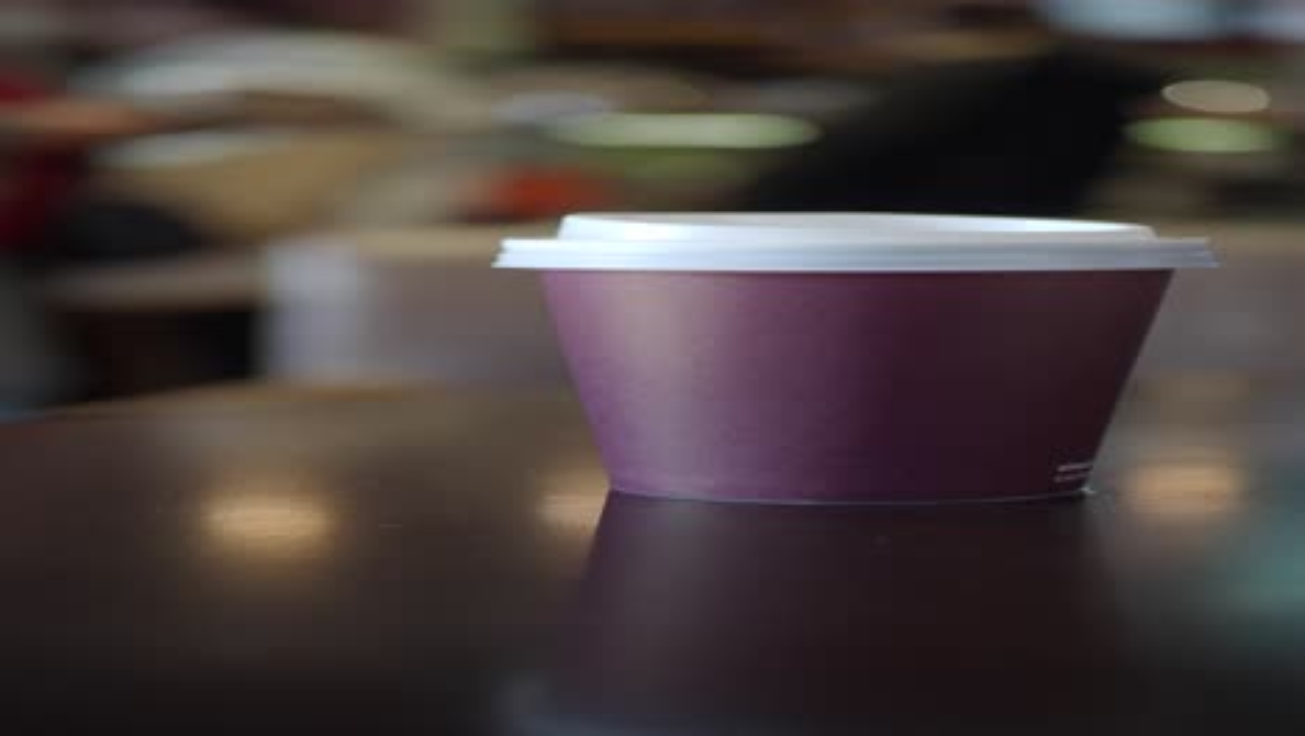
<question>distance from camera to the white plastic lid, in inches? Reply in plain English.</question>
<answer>The camera is 29.9 inches from the white plastic lid.</answer>
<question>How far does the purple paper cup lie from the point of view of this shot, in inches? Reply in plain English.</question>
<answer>30.3 inches.</answer>
